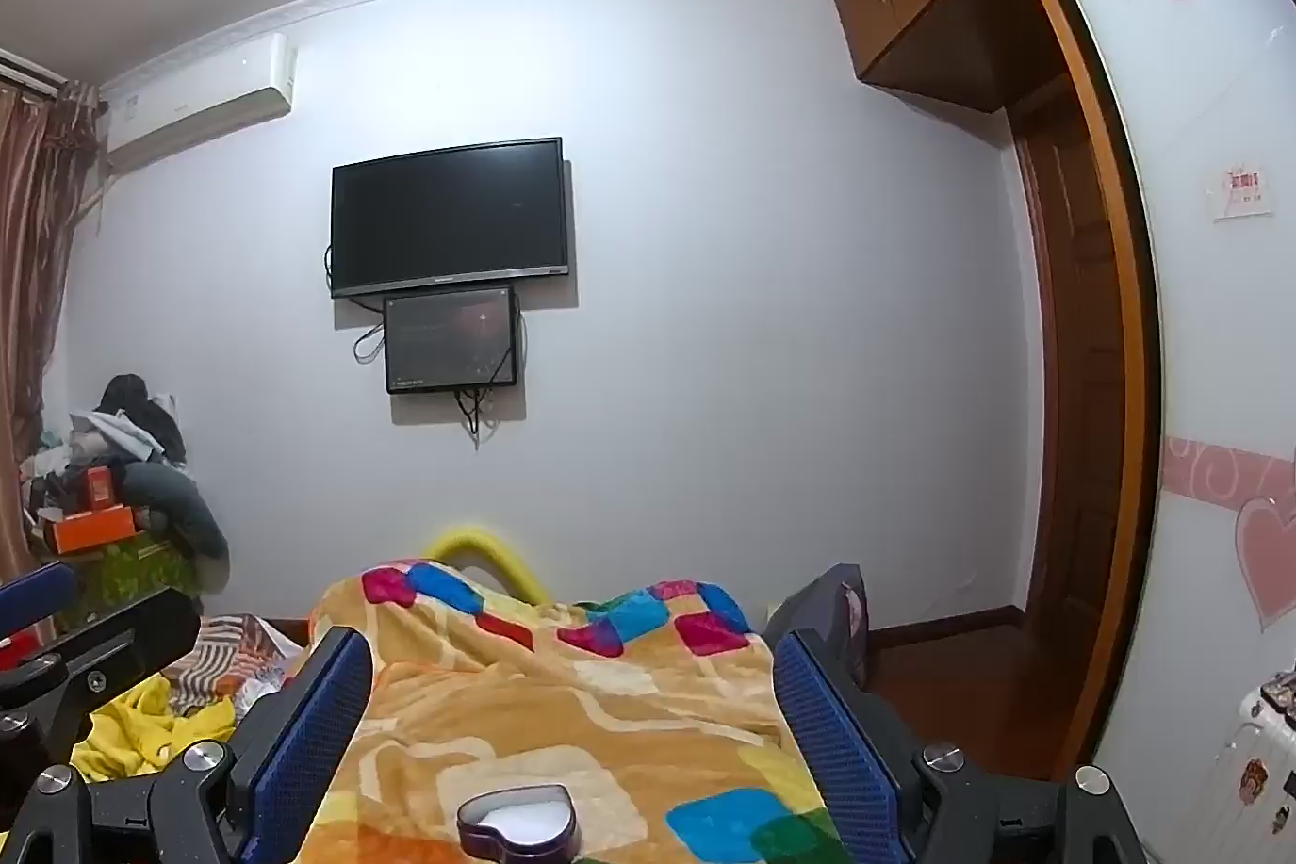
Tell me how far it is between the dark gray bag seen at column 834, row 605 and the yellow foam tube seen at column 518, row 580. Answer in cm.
94.4 centimeters.
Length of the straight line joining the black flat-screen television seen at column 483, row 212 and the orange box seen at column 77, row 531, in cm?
154.7 centimeters.
